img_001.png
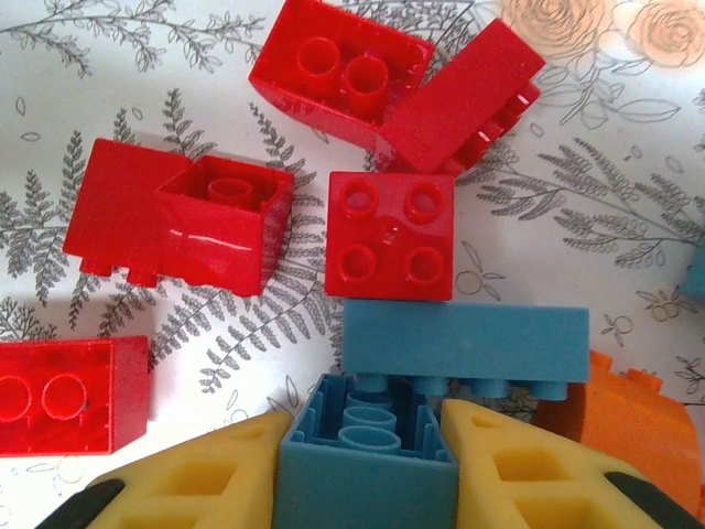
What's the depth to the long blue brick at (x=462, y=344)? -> 11.0 centimeters
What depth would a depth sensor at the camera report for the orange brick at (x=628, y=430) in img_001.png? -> 10.9 centimeters
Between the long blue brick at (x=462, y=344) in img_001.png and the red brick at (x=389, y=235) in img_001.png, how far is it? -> 3.4 centimeters
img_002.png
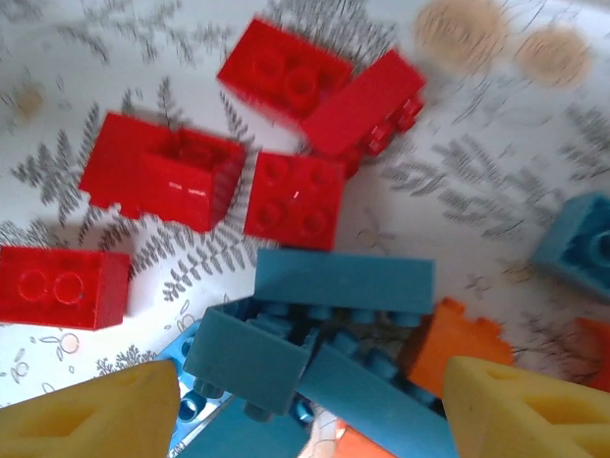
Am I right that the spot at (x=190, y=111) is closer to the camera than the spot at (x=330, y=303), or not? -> no
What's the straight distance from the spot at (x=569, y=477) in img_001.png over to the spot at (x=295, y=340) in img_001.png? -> 9.5 centimeters
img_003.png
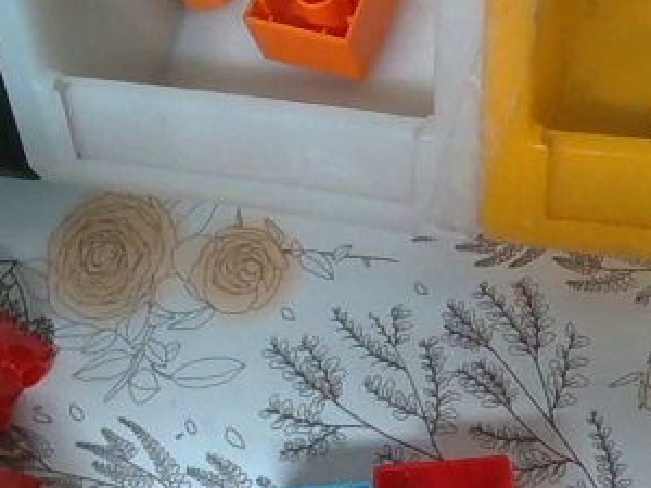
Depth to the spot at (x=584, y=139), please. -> 18.4 centimeters
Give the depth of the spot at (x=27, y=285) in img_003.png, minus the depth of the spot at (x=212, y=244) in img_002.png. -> 9.1 centimeters
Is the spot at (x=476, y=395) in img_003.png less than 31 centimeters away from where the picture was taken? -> yes
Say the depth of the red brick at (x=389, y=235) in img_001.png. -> 10.5 centimeters
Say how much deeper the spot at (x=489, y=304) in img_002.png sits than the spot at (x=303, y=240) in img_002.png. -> 2.8 centimeters
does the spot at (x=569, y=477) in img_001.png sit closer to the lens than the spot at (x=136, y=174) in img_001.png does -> yes
